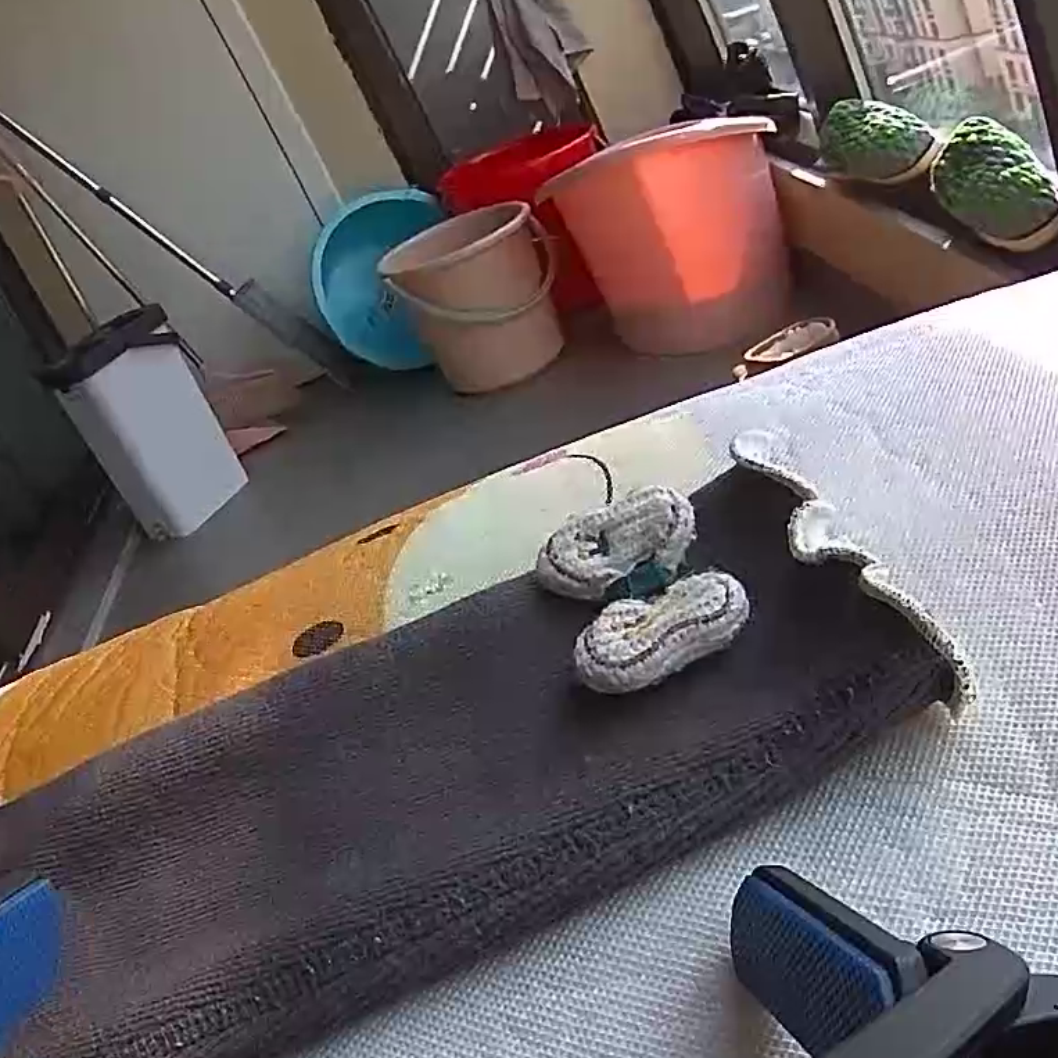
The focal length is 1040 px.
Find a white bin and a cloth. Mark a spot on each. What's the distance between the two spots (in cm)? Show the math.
White bin: at (124, 383), depth ≈ 170.7 cm
Cloth: at (540, 39), depth ≈ 181.1 cm
Difference across the image ≈ 107.3 cm
Depth difference = 181.1 − 170.7 = 10.4 cm
Distance = √(difference across the image² + depth difference²) = √(107.3² + 10.4²) = 107.8 cm
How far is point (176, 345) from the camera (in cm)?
178.6
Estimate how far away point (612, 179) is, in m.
1.417
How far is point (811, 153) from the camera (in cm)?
138.8
